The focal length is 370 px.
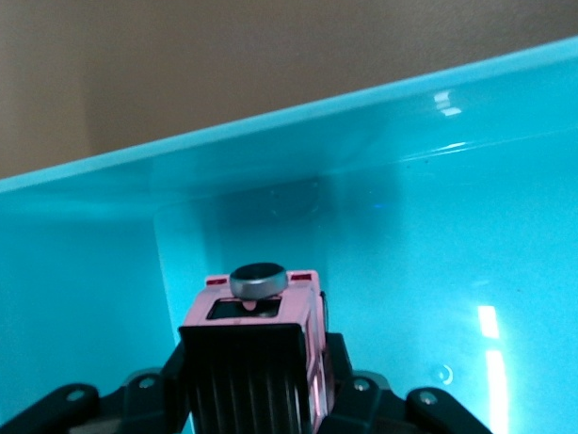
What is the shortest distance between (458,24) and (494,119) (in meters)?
0.07

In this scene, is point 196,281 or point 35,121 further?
point 35,121

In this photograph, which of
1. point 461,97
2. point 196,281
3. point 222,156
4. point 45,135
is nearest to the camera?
point 461,97

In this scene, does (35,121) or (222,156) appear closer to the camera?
(222,156)

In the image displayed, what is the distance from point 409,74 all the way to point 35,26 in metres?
0.23

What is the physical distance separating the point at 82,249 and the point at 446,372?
0.19 metres

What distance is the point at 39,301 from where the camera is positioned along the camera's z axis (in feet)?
0.49

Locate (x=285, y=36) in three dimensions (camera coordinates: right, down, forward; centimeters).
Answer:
(-0.2, -9.5, 19.2)

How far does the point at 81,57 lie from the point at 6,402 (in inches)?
7.63

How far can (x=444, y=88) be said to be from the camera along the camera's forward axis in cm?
8.3

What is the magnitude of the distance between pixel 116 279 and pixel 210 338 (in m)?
0.09

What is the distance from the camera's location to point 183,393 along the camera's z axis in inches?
4.95

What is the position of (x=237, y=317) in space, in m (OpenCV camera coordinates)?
(-0.018, 0.035, 0.126)

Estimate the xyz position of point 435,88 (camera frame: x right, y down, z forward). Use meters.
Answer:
(0.033, -0.029, 0.083)

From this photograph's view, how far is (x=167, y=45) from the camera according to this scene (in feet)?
0.69

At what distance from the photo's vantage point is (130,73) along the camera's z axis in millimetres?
218

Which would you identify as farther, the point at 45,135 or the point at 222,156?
the point at 45,135

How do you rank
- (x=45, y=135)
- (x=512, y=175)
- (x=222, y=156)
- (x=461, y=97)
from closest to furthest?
(x=461, y=97)
(x=222, y=156)
(x=512, y=175)
(x=45, y=135)

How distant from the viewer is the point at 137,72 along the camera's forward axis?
21.7cm

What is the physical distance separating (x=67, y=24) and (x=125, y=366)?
0.21m

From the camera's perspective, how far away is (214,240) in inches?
8.32

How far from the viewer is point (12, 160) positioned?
24.8 centimetres

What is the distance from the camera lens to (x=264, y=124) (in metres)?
0.10
